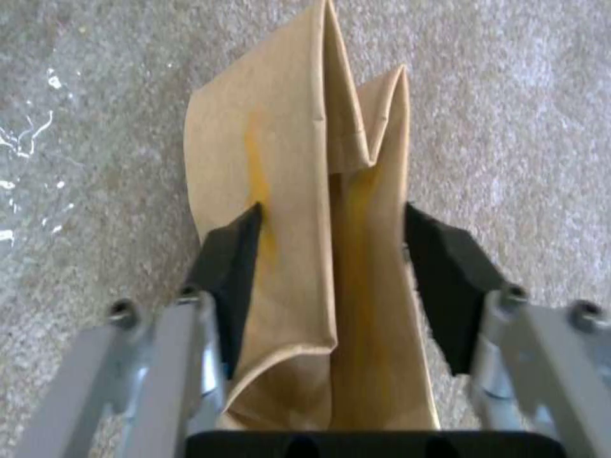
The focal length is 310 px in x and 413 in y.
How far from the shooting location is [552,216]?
0.819 ft

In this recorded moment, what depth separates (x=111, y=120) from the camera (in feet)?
0.496

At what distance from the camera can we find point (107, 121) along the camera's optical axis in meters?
0.151

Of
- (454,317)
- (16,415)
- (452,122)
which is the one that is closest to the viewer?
(454,317)

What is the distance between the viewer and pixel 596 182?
26.9 centimetres

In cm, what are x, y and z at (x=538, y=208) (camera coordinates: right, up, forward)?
(18.4, 1.2, 24.5)

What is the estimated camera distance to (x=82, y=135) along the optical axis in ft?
0.482

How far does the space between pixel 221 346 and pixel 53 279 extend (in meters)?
0.107

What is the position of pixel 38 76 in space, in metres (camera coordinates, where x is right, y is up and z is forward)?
(-0.121, 0.052, 0.141)

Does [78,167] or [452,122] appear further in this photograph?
[452,122]

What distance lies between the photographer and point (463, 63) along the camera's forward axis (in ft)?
0.741

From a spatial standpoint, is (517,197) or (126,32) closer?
(126,32)

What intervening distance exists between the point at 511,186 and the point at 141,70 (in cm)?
25.6

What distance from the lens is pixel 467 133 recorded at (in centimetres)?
22.5

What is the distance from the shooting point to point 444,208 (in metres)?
0.216

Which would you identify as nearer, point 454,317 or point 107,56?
point 454,317

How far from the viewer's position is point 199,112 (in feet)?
0.488

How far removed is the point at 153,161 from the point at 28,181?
0.052m

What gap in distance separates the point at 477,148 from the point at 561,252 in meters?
0.104

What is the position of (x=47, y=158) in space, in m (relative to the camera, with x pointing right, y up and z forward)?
(-0.118, 0.024, 0.142)

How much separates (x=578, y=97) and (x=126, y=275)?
1.170ft

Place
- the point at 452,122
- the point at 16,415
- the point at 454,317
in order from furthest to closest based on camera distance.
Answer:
1. the point at 452,122
2. the point at 16,415
3. the point at 454,317

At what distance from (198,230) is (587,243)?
31.0cm
